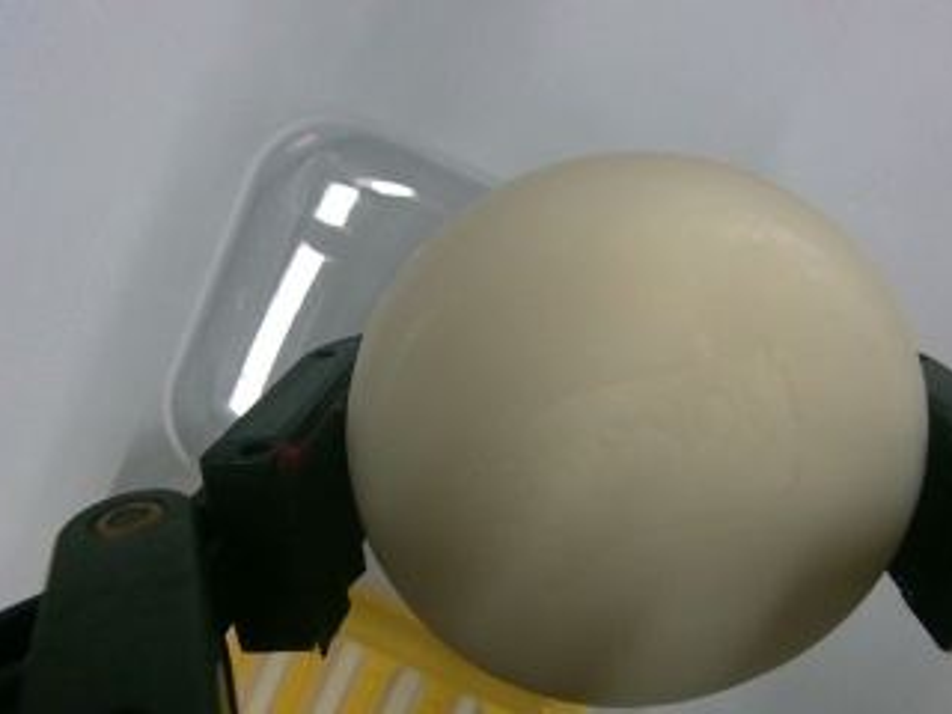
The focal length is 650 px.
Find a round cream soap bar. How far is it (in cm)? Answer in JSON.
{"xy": [641, 409], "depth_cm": 6.8}
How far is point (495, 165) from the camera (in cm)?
16.5
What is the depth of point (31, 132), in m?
0.168
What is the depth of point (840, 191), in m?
0.162
